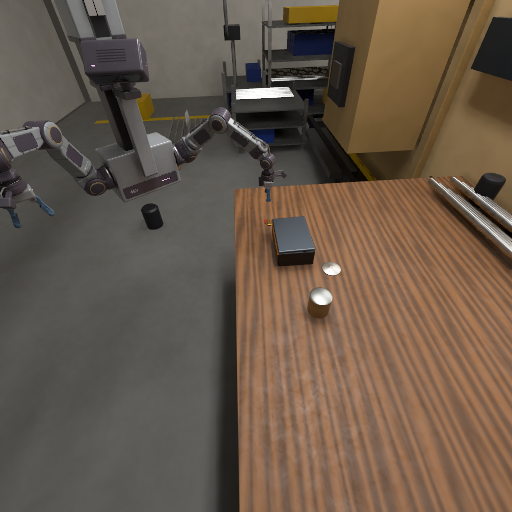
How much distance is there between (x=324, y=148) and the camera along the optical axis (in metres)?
3.681

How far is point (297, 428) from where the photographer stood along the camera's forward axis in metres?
0.838

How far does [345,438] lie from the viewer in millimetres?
816

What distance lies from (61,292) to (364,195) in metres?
2.595

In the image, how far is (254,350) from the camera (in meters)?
1.026

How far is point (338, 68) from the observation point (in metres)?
2.260

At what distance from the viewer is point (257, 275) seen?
1.302 meters

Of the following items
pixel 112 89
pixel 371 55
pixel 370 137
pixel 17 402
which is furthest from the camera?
pixel 370 137

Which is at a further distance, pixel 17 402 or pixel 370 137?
pixel 370 137

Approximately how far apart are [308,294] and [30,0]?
8.017m

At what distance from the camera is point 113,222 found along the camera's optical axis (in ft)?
10.127

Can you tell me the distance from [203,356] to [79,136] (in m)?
5.293

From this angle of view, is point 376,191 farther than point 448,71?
No

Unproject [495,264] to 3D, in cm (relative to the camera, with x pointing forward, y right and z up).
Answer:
(131.1, 116.7, -4.1)

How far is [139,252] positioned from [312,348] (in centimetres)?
221.4

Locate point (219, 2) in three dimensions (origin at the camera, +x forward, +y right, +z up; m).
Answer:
(5.762, -0.782, 5.428)

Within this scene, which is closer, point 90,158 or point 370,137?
point 370,137

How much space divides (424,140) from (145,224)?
9.445 ft

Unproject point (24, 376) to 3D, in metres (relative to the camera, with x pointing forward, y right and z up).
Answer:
(1.834, -1.578, -0.821)

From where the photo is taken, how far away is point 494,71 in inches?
61.69

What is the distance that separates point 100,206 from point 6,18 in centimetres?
444.0

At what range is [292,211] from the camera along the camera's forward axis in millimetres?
1679

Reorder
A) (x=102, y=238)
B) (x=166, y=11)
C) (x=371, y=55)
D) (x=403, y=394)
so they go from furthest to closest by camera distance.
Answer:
1. (x=166, y=11)
2. (x=102, y=238)
3. (x=371, y=55)
4. (x=403, y=394)
